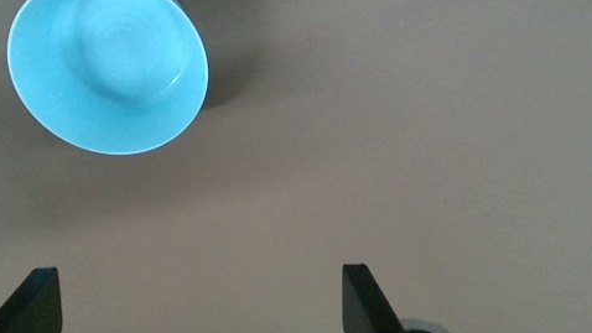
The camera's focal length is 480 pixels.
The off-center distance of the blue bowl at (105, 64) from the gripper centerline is 0.077 metres left.
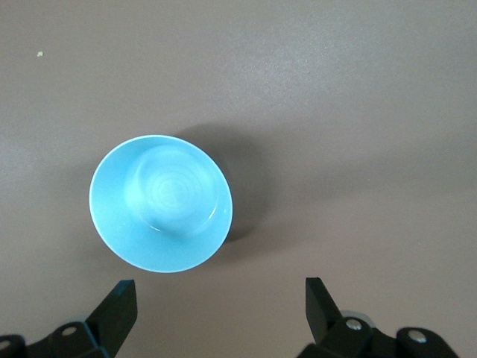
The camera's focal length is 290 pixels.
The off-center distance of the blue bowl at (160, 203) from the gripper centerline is 0.068 metres left.
